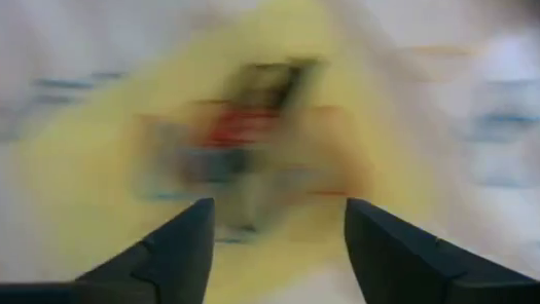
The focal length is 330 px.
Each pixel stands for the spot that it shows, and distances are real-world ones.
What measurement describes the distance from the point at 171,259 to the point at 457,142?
0.932ft

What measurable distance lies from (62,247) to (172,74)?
0.629ft

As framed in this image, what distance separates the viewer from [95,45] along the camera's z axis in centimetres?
32.1

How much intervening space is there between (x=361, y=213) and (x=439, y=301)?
3.7cm

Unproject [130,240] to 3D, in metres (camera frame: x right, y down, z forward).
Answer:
(-0.127, 0.081, 0.296)

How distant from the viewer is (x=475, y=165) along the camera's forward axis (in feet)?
0.928

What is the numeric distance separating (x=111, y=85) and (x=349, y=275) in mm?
277

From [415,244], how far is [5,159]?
0.378 m

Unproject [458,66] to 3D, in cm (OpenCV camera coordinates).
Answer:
(16.0, -7.3, 29.3)

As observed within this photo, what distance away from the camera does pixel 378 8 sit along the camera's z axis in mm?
305

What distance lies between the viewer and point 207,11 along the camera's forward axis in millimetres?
317

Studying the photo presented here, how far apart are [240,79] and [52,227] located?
0.224m

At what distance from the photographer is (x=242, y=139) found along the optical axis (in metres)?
0.293

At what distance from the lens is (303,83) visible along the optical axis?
0.300m

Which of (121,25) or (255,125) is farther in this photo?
(121,25)

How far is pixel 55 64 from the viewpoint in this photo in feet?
1.057

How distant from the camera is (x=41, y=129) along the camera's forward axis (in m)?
0.315

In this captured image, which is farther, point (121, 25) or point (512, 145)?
point (121, 25)

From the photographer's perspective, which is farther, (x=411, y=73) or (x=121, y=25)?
(x=121, y=25)

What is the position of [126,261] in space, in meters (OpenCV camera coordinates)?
(-0.028, 0.021, 0.063)

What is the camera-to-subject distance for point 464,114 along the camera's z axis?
0.946 ft
